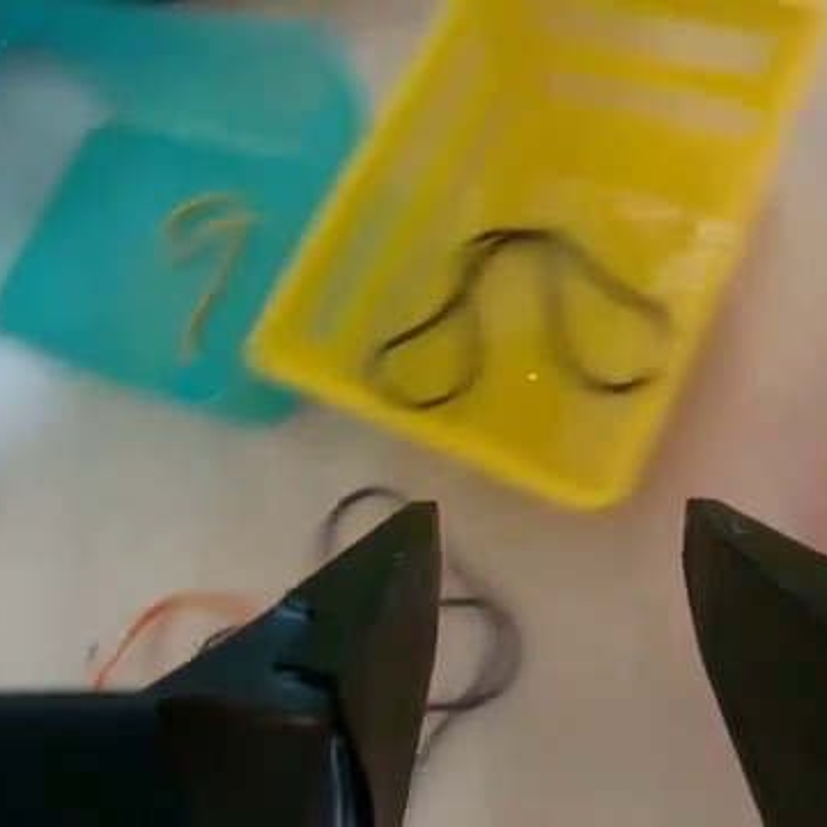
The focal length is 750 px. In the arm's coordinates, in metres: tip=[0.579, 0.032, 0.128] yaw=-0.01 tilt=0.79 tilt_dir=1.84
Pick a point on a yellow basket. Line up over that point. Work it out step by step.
Yellow basket: pixel (589, 113)
Going straight down, the gripper lands at: (636, 633)
Gap right in the picture ≈ -0.001 m
Gap up in the picture ≈ 0.176 m
Picture right, in the arm's axes = (cos(yaw), sin(yaw)) = (cos(-0.01), sin(-0.01)) = (1.000, -0.010)
Picture up, in the arm's axes = (-sin(yaw), cos(yaw)) = (0.010, 1.000)
Move = gap right × picture right + gap up × picture up = -0.001 × (1.000, -0.010) + 0.176 × (0.010, 1.000) = (0.001, 0.176) m
Goal = tip + move = (0.579, 0.032) + (0.001, 0.176) = (0.580, 0.208) m
Distance to move = √(0.001² + 0.176²) = 0.176 m
Lined up before the move (within 0.02 m)? 0.176 ≥ 0.02, so no
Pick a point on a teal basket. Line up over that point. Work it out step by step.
Teal basket: pixel (83, 113)
Going straight down, the gripper lands at: (636, 633)
Gap right in the picture ≈ -0.231 m
Gap up in the picture ≈ 0.237 m
Picture right, in the arm's axes = (cos(yaw), sin(yaw)) = (cos(-0.01), sin(-0.01)) = (1.000, -0.010)
Picture up, in the arm's axes = (-sin(yaw), cos(yaw)) = (0.010, 1.000)
Move = gap right × picture right + gap up × picture up = -0.231 × (1.000, -0.010) + 0.237 × (0.010, 1.000) = (-0.229, 0.239) m
Goal = tip + move = (0.579, 0.032) + (-0.229, 0.239) = (0.350, 0.271) m
Distance to move = √((-0.229)² + 0.239²) = 0.331 m
Lined up before the move (within 0.02 m)? 0.331 ≥ 0.02, so no
